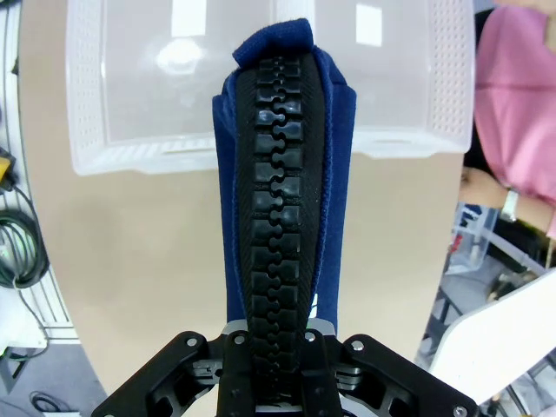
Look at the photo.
* **the pouch near [282, 186]/the baskets near [174, 95] farther from lens:** The baskets
* **point [241, 264]/point [158, 144] farther from lens:** Point [158, 144]
* **point [244, 392]/point [449, 295] farther from lens:** Point [449, 295]
* **point [373, 268]/point [46, 98] farther from lens:** Point [373, 268]
* **distance camera to point [195, 241]:** 37 cm
* **3D distance between the pouch near [282, 186] and the baskets near [174, 95]:** 28 cm
